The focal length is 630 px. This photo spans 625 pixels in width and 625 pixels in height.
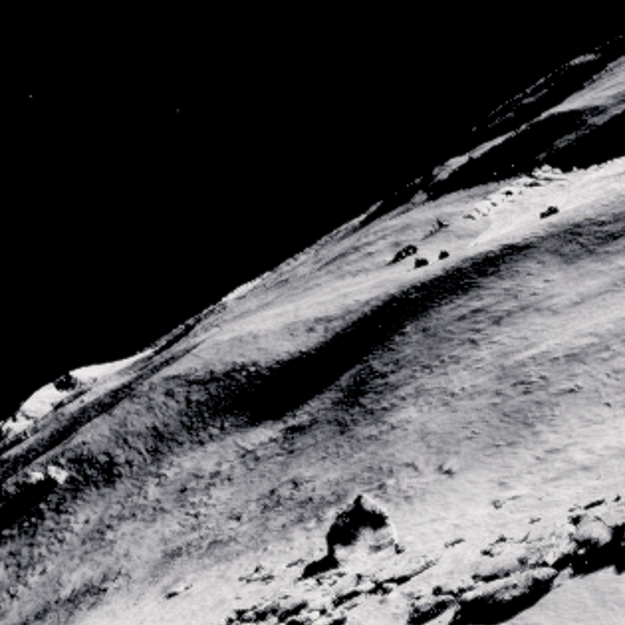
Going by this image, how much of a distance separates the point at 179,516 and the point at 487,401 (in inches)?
1553

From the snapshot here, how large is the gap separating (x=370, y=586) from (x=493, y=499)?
385 inches

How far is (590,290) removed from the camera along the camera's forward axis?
176 ft

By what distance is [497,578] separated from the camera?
652 inches

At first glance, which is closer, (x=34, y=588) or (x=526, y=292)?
(x=526, y=292)

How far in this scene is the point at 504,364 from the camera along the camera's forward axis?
4687 centimetres

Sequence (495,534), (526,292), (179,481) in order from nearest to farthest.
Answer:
(495,534), (526,292), (179,481)

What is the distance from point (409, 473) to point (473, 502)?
951 centimetres

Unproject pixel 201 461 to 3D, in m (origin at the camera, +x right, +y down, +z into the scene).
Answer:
(-12.51, 17.38, 85.56)

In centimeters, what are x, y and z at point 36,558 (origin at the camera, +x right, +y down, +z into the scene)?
(-2960, 2649, 8373)

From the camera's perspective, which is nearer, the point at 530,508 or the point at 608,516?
the point at 608,516

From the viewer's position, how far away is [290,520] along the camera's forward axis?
1838 inches

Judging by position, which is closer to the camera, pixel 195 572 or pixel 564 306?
pixel 195 572

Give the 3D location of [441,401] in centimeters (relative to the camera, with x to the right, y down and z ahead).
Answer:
(993, 645, 4802)

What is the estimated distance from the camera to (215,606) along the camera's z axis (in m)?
33.9

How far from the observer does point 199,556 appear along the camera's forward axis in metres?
54.7

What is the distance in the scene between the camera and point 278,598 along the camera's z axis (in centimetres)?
2491

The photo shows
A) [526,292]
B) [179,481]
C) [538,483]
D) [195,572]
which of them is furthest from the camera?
[179,481]

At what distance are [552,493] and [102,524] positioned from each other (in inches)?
2690

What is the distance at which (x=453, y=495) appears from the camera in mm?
32393

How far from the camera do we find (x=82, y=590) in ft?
218

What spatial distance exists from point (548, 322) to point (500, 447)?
20.4m

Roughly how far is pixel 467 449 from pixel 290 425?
139 feet
